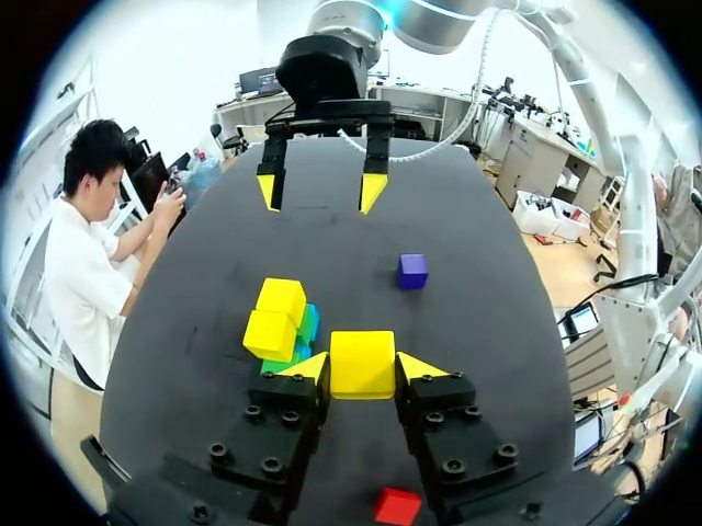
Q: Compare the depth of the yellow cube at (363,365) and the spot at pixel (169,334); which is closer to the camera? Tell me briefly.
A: Pretty sure it's the yellow cube at (363,365).
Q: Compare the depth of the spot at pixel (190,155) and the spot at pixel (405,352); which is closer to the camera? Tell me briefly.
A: Pretty sure it's the spot at pixel (405,352).
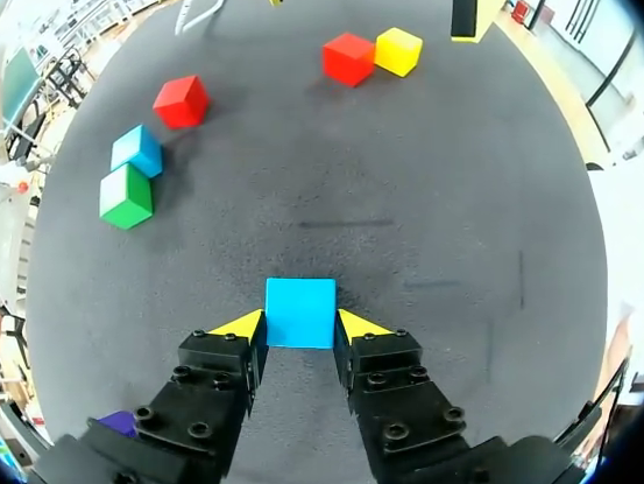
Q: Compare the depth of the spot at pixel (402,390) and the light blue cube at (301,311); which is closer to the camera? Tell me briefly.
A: Pretty sure it's the spot at pixel (402,390).
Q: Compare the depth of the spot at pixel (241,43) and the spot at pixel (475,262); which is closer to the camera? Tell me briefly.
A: Pretty sure it's the spot at pixel (475,262).
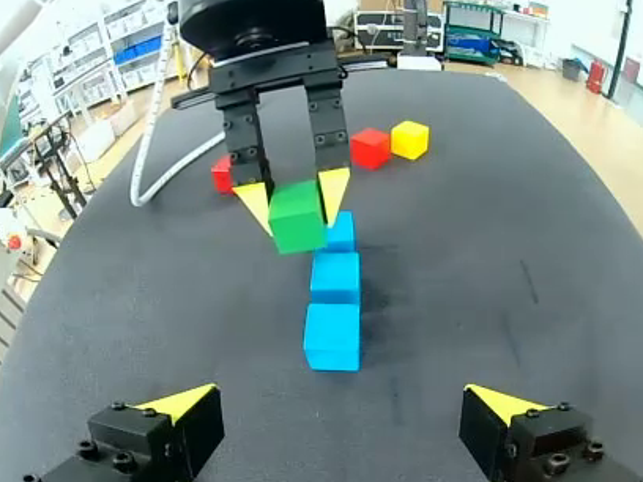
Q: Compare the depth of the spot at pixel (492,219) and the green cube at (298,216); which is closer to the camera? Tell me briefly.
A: Pretty sure it's the green cube at (298,216).
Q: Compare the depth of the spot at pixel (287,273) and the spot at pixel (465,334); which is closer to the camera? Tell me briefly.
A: Pretty sure it's the spot at pixel (465,334).
